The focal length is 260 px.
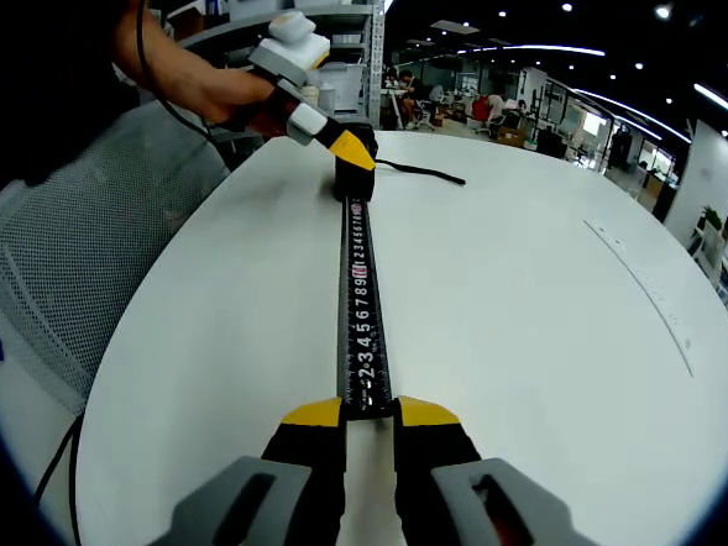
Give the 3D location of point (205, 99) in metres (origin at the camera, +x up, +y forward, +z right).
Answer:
(0.172, 0.181, -0.159)

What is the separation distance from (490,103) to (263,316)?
538.9 cm

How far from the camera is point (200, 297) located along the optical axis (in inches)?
6.95

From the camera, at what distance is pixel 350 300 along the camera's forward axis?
164 millimetres

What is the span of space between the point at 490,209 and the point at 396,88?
4.220 metres

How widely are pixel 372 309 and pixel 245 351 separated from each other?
8.4 cm

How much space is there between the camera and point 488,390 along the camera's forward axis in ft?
0.412

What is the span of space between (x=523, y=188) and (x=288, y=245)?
373mm

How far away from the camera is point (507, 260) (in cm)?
21.4

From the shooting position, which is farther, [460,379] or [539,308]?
[539,308]

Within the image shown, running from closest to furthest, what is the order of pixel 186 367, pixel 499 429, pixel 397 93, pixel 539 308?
pixel 499 429 → pixel 186 367 → pixel 539 308 → pixel 397 93

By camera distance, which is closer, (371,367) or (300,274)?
(371,367)

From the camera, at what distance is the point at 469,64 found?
4113 mm

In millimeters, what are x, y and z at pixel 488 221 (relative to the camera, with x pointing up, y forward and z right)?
(58, 265, 139)

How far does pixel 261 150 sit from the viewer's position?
19.38 inches

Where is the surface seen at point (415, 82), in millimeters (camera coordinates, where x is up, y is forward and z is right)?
(3294, 3555, 853)

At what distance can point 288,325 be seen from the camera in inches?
6.34

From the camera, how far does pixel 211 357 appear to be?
5.48 inches

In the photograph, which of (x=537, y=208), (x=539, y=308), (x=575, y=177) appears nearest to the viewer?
(x=539, y=308)

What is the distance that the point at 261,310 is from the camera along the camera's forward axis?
0.556 ft

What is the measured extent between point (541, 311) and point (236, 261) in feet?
0.837
